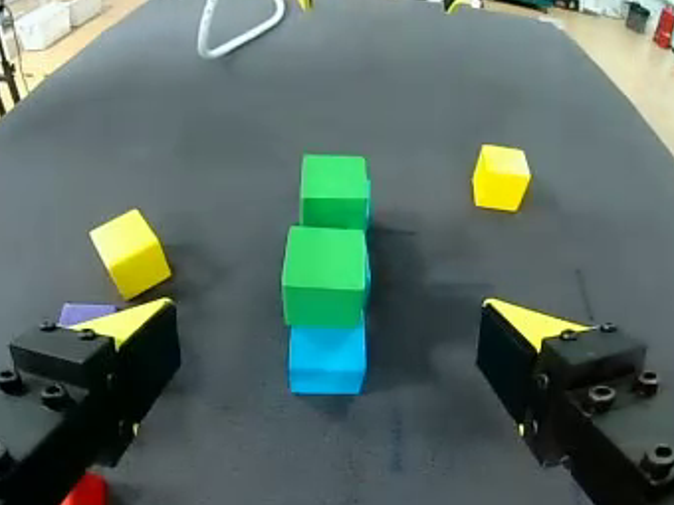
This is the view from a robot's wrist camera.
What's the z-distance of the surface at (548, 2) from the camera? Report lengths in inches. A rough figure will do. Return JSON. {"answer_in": 124}
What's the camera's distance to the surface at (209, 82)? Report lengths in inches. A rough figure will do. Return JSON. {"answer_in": 14}
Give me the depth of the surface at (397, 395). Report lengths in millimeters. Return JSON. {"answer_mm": 183}
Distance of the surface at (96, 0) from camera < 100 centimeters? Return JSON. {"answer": false}
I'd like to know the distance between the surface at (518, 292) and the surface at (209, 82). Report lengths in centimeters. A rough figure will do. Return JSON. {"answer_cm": 32}
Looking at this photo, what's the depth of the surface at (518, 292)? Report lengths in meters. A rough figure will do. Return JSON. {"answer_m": 0.22}
